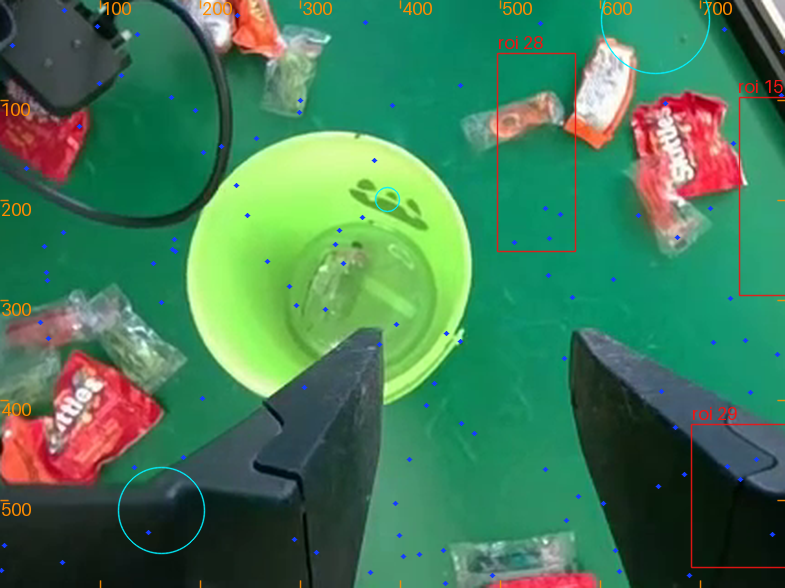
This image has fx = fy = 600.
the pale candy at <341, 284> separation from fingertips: 299 millimetres
